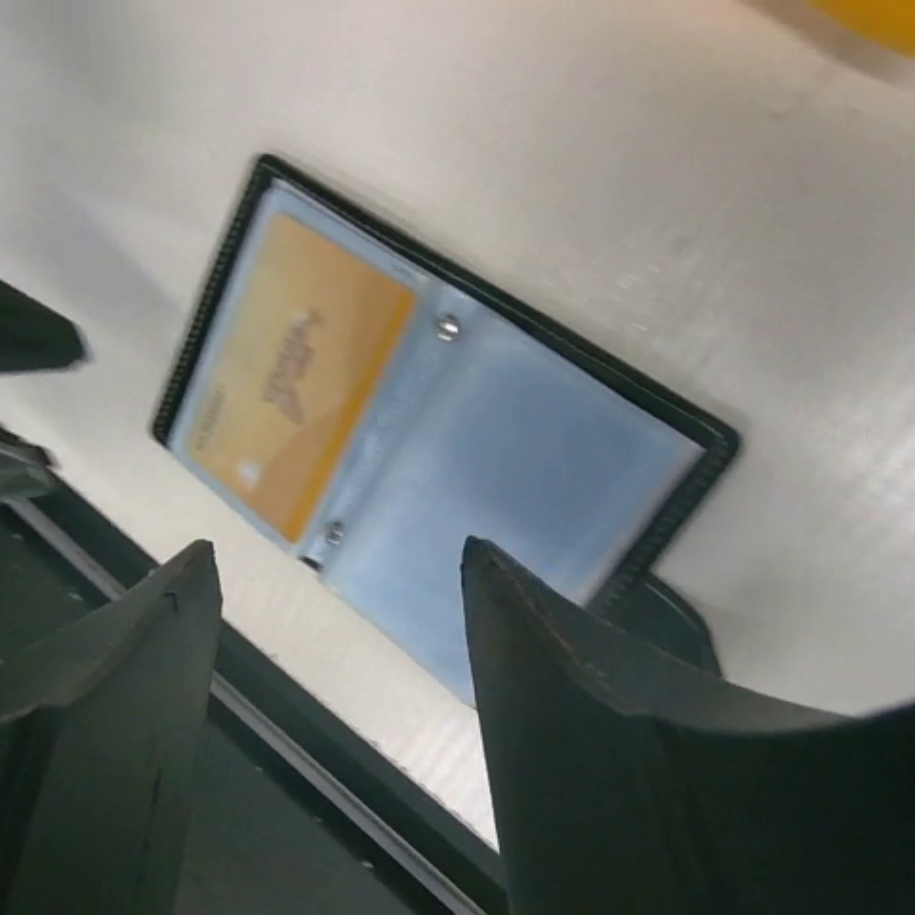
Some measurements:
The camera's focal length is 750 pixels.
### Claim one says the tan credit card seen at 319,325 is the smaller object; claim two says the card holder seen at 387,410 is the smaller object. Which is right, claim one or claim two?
Claim one

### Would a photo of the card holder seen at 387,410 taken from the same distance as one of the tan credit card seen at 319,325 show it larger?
Yes

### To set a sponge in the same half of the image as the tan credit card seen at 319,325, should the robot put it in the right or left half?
Left

